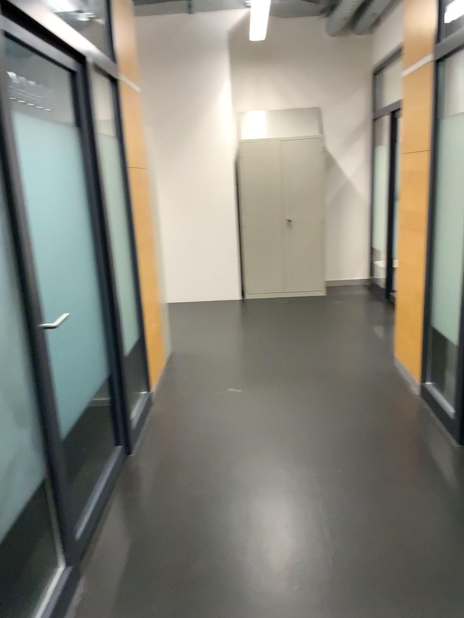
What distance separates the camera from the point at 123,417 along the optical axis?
9.09ft

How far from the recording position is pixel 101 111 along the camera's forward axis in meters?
2.99

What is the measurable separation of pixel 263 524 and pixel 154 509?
0.51 metres

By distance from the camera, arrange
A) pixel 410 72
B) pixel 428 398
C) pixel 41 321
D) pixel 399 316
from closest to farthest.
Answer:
pixel 41 321, pixel 410 72, pixel 428 398, pixel 399 316

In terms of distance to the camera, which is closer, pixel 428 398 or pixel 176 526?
pixel 176 526

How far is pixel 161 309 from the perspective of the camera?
3906mm

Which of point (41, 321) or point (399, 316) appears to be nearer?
point (41, 321)

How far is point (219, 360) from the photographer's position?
4.23 metres

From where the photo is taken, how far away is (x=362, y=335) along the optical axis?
15.4 feet

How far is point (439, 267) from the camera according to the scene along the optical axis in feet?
10.5

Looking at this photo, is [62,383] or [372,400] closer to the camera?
[62,383]

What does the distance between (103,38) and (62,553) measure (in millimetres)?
2619

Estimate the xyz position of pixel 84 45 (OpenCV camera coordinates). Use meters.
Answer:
(-0.61, -1.07, 2.14)

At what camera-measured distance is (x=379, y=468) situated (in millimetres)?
2611

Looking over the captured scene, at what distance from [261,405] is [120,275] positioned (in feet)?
4.25

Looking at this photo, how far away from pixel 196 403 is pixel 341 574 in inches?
67.5

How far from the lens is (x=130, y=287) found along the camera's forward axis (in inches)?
115

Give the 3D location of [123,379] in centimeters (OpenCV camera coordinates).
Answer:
(-58, 41, 277)

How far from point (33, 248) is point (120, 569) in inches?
50.7

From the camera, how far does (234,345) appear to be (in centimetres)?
455

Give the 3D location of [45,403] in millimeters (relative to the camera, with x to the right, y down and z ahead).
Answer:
(-628, 343, 1743)

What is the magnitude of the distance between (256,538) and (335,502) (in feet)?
1.42

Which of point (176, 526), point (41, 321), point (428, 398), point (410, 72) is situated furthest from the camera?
point (428, 398)
